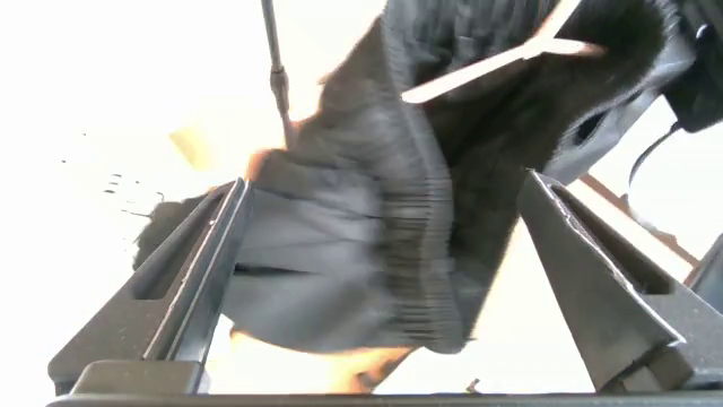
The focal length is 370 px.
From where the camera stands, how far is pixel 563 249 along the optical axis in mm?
113
